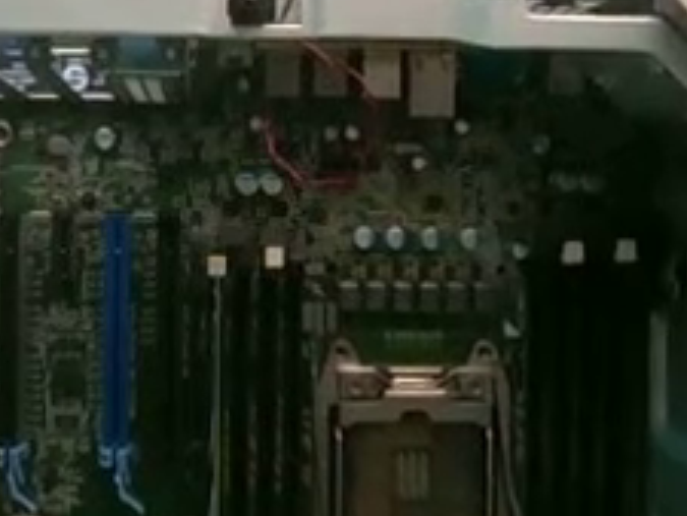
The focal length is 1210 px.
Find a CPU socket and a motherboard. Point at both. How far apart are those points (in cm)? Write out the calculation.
CPU socket: at (410, 441), depth ≈ 46.8 cm
Motherboard: at (193, 328), depth ≈ 47.1 cm
Difference in the image plane ≈ 9.5 cm
Depth difference = 47.1 − 46.8 = 0.3 cm
Straight-line distance = √(difference in the image plane² + depth difference²) = √(9.5² + 0.3²) = 9.5 cm
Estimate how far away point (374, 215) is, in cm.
47.3
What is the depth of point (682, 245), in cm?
44.2
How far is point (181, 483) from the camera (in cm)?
47.1
